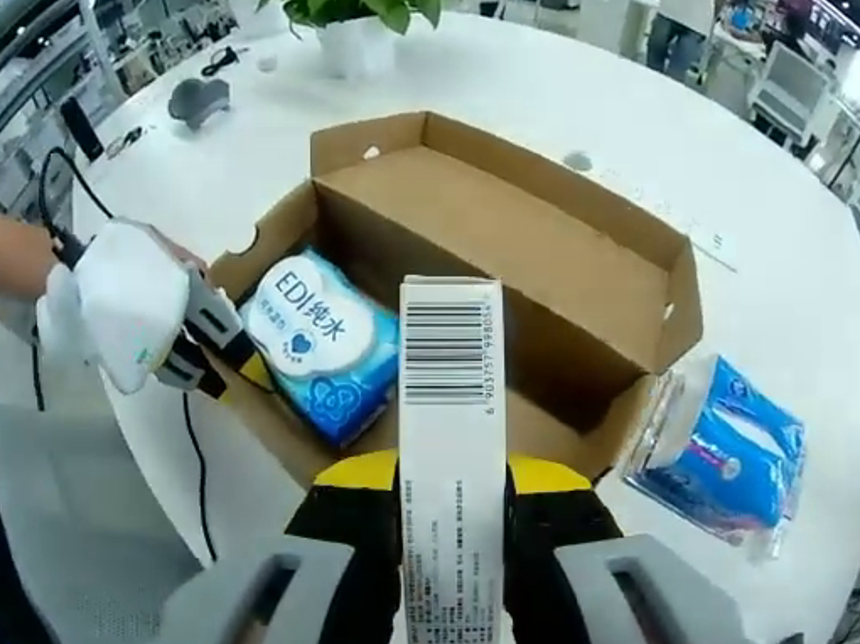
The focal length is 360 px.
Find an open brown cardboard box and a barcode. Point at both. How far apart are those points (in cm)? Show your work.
Open brown cardboard box: pixel (552, 246), depth ≈ 25.6 cm
Barcode: pixel (446, 348), depth ≈ 10.0 cm
Difference across the image ≈ 9.6 cm
Depth difference = 25.6 − 10.0 = 15.6 cm
Distance = √(difference across the image² + depth difference²) = √(9.6² + 15.6²) = 18.3 cm
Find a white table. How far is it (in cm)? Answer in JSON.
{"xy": [634, 101], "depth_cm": 52.4}
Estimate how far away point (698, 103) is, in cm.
56.6
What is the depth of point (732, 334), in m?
0.276
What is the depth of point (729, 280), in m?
0.311
